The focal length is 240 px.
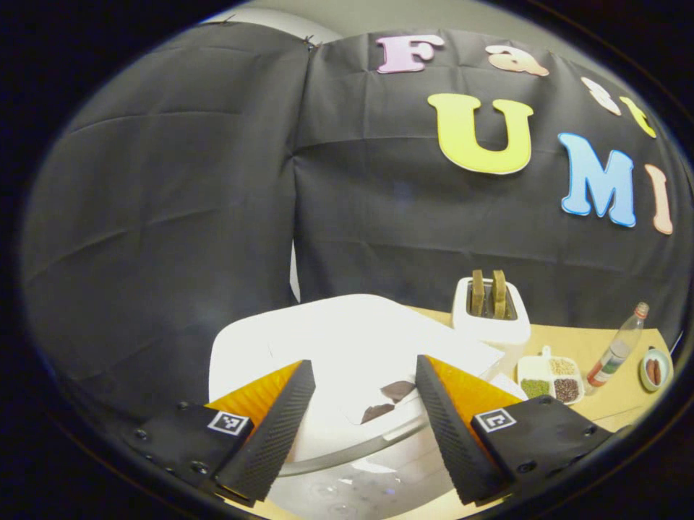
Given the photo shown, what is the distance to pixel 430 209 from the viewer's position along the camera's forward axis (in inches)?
25.84

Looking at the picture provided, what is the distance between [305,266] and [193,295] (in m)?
0.476

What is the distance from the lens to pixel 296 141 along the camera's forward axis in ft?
2.702

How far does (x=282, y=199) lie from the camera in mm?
857

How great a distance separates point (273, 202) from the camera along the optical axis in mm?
831

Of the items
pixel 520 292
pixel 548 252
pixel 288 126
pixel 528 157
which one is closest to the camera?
pixel 528 157

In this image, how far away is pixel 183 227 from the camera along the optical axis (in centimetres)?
58.0

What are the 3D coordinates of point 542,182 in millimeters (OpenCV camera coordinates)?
(569, -265, 457)

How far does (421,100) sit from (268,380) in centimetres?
86.7

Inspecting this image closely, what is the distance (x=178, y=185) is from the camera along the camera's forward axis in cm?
52.9

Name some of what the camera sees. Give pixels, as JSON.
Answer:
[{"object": "white rice cooker", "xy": [345, 346]}]

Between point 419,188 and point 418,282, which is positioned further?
point 418,282

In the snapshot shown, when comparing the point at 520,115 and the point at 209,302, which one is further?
the point at 209,302

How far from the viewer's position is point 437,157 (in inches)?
23.48

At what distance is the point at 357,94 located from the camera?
65.4 cm

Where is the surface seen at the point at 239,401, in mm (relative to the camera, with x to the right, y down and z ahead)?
(-56, 80, 87)

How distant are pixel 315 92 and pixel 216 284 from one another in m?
0.945

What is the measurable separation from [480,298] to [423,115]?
25.52 inches
